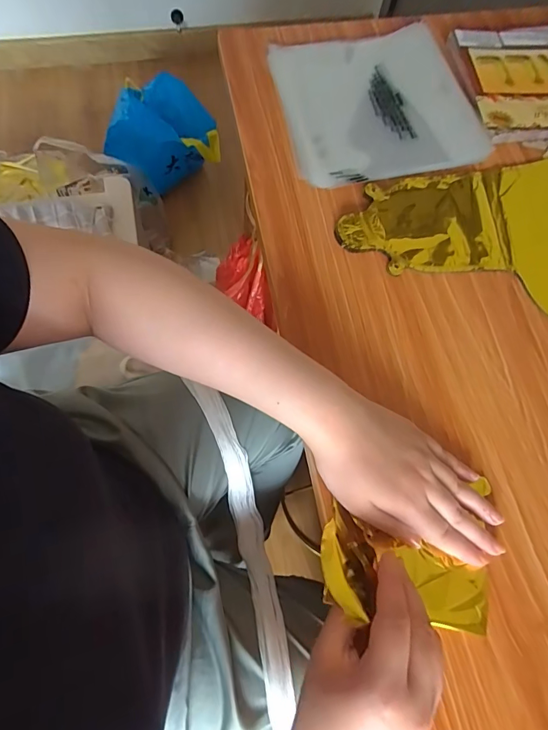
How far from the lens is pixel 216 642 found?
0.456 meters

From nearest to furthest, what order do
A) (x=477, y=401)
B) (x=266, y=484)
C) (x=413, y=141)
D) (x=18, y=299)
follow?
(x=18, y=299), (x=477, y=401), (x=413, y=141), (x=266, y=484)

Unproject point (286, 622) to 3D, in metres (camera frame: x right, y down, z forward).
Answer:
(0.014, 0.320, 0.501)

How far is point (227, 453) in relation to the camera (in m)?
0.552

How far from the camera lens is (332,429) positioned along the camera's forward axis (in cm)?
29.9

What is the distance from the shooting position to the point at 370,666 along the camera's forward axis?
237 millimetres

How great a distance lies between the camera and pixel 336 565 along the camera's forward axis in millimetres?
297

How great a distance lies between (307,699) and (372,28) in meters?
0.692

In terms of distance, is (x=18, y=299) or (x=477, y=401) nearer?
(x=18, y=299)

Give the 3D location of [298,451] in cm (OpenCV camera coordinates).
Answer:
(3.7, 13.6, 63.0)

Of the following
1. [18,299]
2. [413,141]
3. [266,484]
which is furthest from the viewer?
[266,484]

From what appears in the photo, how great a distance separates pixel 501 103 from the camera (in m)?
0.467

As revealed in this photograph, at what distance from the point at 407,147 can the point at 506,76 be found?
152 millimetres

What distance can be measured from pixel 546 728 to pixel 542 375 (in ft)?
0.879

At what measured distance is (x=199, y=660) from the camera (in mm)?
446

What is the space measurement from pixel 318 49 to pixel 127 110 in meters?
0.977

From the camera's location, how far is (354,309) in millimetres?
386

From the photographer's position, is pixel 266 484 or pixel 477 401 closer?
pixel 477 401

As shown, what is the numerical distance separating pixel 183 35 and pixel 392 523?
5.850 feet

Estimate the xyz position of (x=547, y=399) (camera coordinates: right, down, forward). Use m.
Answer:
(0.244, 0.032, 0.369)

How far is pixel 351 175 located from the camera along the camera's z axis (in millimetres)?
434

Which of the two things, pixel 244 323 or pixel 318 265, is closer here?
pixel 244 323

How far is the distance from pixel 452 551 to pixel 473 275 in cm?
25.7
